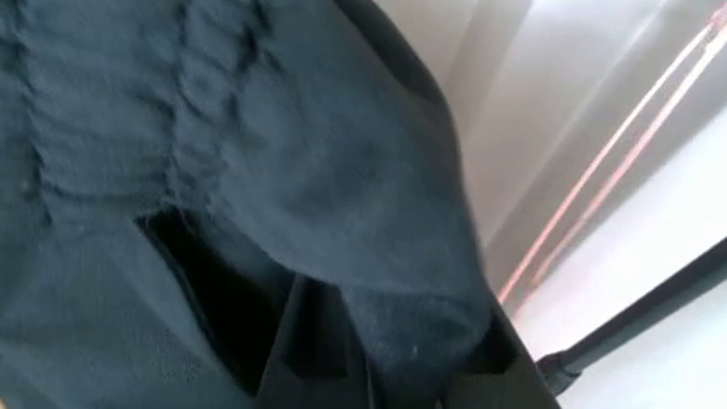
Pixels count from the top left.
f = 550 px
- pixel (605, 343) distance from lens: 43.8 cm
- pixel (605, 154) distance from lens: 65.8 cm
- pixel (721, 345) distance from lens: 68.4 cm
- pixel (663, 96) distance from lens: 57.4 cm
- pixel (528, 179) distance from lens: 79.4 cm
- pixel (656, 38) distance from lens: 55.8 cm
